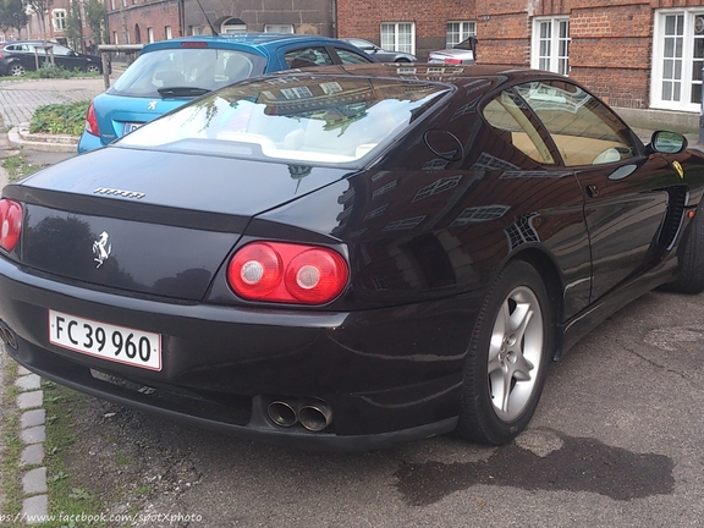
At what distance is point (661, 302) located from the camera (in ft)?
18.4

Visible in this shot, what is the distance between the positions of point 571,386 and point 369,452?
1.22 meters

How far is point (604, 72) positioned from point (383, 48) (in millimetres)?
20982

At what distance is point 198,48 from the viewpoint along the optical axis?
7.76m

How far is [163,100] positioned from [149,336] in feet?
16.2

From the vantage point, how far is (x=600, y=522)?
3.03 metres

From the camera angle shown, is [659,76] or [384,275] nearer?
[384,275]

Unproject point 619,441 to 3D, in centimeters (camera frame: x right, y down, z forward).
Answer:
(109, 73, 366)

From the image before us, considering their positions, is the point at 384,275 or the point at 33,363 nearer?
the point at 384,275

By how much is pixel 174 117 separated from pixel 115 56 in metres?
49.7

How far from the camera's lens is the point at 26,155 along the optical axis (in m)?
12.5

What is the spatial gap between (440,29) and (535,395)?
108 ft

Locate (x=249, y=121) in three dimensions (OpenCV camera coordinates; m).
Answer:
(-0.45, -0.63, 3.95)

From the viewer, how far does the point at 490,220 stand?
3.36 m

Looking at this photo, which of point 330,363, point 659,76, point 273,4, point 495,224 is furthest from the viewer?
point 273,4

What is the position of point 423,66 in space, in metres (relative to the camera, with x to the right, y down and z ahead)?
(0.35, -0.98, 4.45)

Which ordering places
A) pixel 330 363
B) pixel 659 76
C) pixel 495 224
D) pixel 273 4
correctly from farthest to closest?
1. pixel 273 4
2. pixel 659 76
3. pixel 495 224
4. pixel 330 363

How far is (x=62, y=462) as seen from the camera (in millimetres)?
3469

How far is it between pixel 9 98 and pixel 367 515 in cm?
2415

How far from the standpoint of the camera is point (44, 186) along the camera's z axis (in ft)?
11.4

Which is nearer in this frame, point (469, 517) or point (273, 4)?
point (469, 517)

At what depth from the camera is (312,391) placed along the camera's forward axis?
289 centimetres

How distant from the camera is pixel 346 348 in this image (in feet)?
9.34
